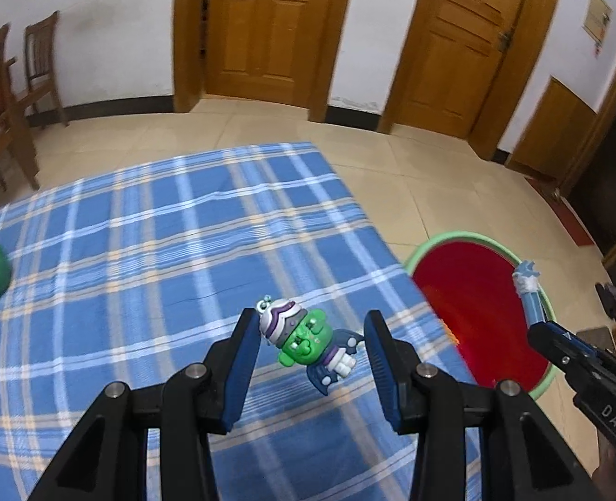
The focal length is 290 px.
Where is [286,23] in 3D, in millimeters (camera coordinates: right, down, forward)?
(-145, -1419, 1377)

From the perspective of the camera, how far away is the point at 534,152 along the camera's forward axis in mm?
1725

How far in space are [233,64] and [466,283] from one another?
197.5 cm

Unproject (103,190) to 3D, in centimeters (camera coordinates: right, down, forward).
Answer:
(-26.2, -7.5, 29.1)

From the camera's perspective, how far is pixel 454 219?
1.27 m

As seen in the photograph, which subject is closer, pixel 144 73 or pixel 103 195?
pixel 103 195

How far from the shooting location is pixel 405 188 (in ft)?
4.49

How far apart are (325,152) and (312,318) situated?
1464mm

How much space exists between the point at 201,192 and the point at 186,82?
166.3 centimetres

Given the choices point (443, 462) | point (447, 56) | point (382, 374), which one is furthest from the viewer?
point (447, 56)

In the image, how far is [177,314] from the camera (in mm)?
214

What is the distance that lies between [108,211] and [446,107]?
2259 mm

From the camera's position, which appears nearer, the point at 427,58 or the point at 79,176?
the point at 79,176

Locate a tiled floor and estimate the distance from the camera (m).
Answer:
[435, 178], 1.496 m

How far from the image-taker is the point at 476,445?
0.538 feet

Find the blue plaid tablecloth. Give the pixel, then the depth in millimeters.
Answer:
(133, 238), 255 millimeters

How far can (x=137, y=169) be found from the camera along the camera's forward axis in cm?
32.2

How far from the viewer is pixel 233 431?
16.4 cm

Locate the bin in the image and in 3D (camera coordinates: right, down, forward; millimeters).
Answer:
(477, 303), at (290, 93, 423)

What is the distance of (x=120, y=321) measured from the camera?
0.652 ft
